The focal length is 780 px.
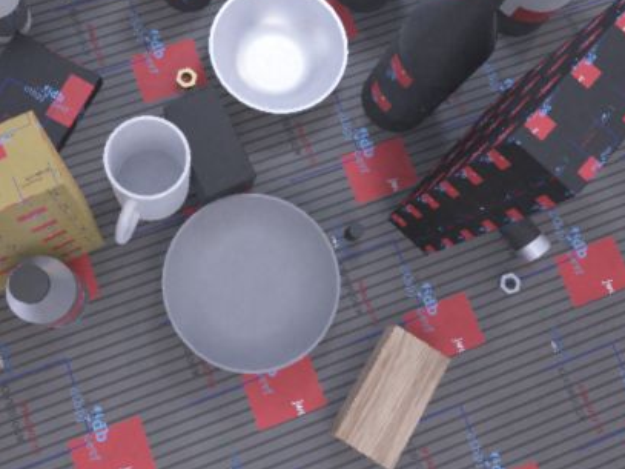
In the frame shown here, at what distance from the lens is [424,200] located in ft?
2.34

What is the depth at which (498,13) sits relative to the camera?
84.9 centimetres

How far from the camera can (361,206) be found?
2.707ft

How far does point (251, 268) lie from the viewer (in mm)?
792

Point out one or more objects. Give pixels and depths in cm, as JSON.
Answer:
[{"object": "bowl", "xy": [251, 283], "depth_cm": 79.0}, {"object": "bottle", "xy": [46, 292], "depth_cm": 60.2}, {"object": "block", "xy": [389, 395], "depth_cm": 76.5}]

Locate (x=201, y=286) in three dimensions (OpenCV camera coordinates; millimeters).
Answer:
(-111, 52, 781)

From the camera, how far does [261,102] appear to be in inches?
31.75

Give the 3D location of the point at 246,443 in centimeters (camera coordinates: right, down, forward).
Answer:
(-6.5, 20.1, 77.1)

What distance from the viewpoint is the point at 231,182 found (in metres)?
0.75

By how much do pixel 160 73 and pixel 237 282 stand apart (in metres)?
0.24

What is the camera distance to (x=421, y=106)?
755mm

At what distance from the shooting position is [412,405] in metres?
0.77

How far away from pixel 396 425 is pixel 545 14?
447 mm
